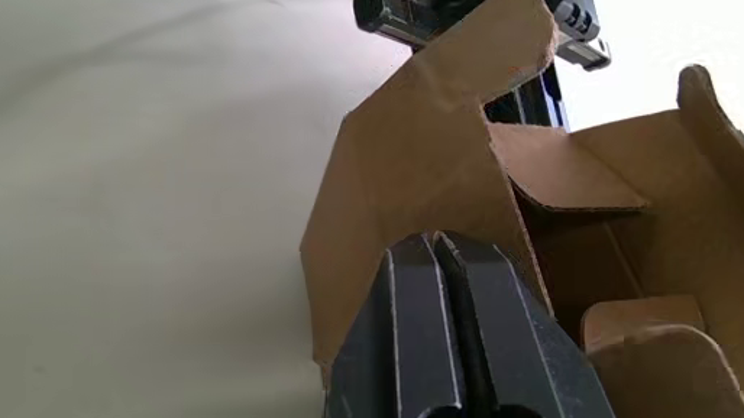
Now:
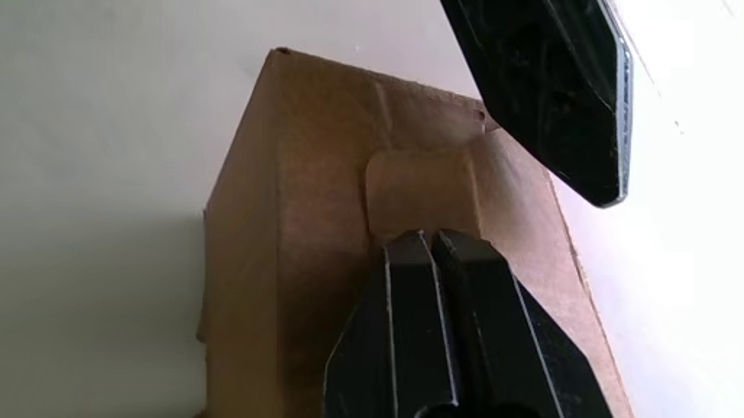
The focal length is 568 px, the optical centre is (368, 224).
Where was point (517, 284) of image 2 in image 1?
on the gripper
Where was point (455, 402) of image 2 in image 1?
on the gripper
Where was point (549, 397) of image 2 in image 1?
on the gripper
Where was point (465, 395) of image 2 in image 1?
on the gripper
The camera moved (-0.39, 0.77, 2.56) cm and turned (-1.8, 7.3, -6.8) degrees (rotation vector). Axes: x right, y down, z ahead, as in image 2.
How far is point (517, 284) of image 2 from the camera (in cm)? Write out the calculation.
Same point in image 1: it moves with the camera, so can't triangulate
Depth ~ 7.2 cm
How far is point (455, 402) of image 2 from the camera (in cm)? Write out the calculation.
Same point in image 1: it moves with the camera, so can't triangulate
Depth ~ 5.9 cm
